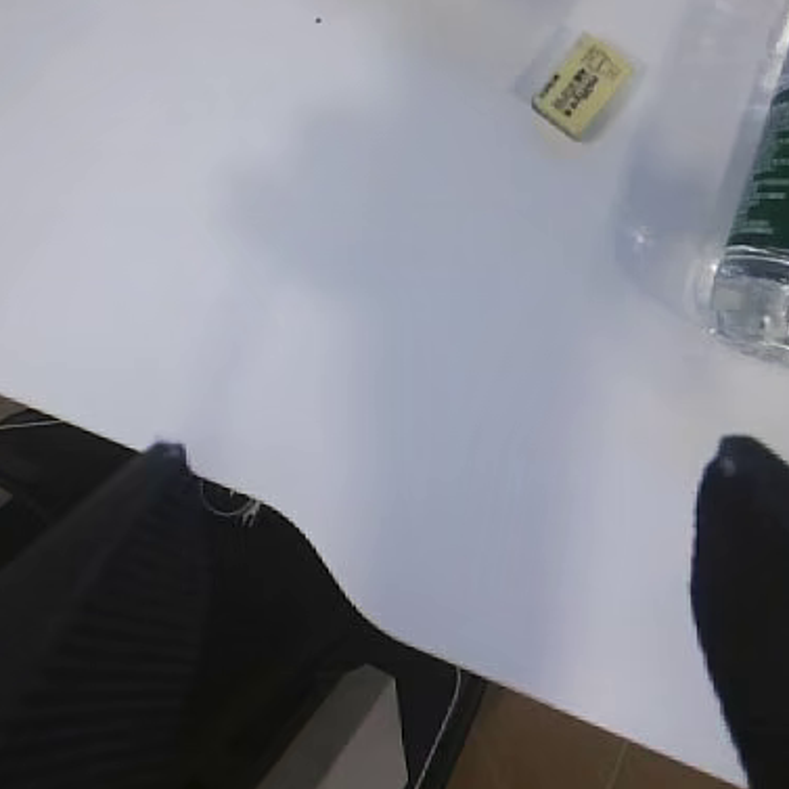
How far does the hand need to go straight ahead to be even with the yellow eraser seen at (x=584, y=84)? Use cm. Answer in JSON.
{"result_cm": 25.4}
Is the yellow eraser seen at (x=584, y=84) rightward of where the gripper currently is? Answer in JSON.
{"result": true}
